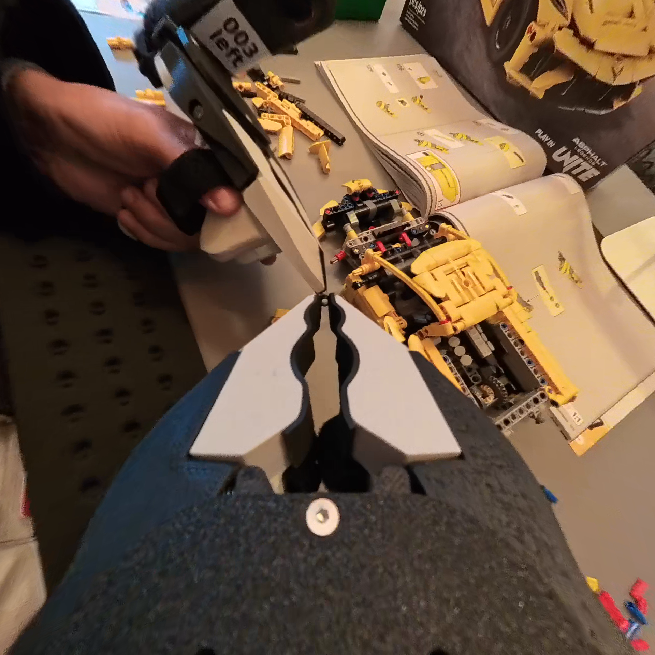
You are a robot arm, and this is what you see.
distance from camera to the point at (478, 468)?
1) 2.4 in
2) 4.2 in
1)
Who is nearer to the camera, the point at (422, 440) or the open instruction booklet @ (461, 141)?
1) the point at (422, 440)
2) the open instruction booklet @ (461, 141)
1)
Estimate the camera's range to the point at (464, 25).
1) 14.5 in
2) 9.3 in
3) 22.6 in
1)
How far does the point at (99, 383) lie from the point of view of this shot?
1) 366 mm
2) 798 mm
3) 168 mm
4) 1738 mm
3)
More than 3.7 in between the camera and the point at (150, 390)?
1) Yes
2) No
1)
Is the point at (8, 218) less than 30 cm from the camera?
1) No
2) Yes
2)
